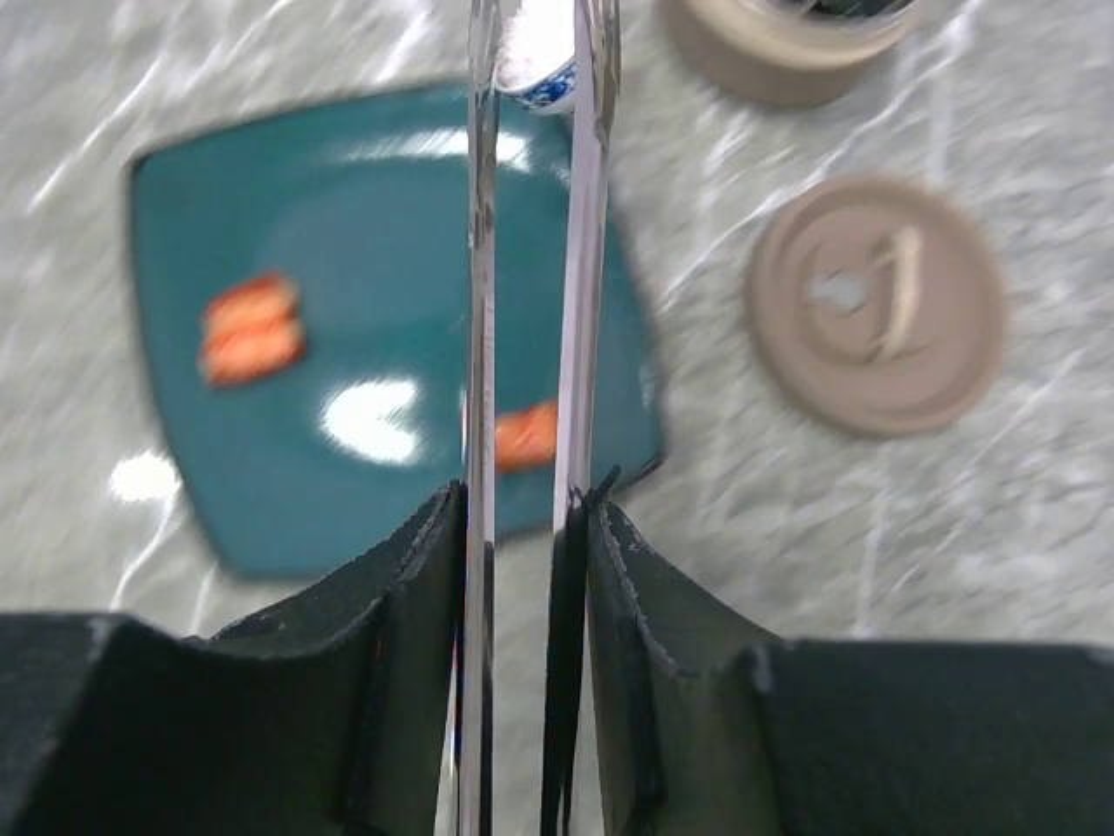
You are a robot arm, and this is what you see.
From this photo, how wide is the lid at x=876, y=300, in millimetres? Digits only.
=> 115
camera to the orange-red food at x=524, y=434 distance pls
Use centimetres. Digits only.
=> 24.6
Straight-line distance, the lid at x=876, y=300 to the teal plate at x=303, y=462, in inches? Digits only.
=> 9.5
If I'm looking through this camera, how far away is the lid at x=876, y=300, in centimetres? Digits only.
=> 28.8
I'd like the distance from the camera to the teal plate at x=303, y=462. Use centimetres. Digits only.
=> 25.1
